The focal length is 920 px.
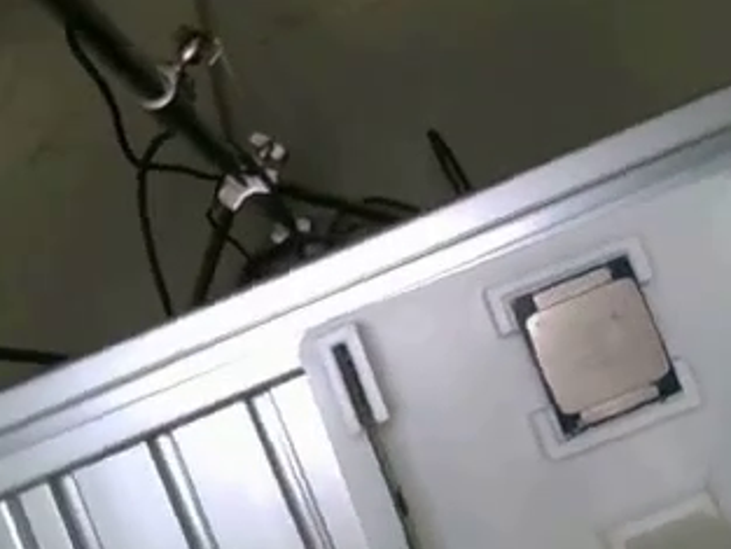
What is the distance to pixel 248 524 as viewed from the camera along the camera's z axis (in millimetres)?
337

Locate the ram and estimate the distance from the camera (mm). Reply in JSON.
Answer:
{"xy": [381, 480], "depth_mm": 310}

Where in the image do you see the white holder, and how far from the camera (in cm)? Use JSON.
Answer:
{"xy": [472, 503], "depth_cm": 32.4}

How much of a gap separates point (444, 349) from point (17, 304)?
1009 mm

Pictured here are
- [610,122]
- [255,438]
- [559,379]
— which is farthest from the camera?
[610,122]

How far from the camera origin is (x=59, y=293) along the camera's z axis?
3.984 ft

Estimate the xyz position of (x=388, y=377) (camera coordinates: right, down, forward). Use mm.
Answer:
(9, 37, 331)

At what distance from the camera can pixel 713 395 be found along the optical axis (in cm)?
32.4

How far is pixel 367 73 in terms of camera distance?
1.22m

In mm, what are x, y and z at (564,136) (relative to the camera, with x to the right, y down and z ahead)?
(258, -178, 1189)

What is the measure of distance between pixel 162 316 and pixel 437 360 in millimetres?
921

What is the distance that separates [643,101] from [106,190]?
71.3cm

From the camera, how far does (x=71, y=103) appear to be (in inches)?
49.07

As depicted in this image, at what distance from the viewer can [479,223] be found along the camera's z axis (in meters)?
0.34

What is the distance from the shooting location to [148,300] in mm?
1204

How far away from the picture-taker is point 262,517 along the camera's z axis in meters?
0.34

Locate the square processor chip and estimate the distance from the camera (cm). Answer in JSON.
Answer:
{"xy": [601, 351], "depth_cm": 31.4}

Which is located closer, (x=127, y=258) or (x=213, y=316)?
(x=213, y=316)

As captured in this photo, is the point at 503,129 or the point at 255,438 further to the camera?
the point at 503,129

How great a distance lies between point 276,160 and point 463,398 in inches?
21.15
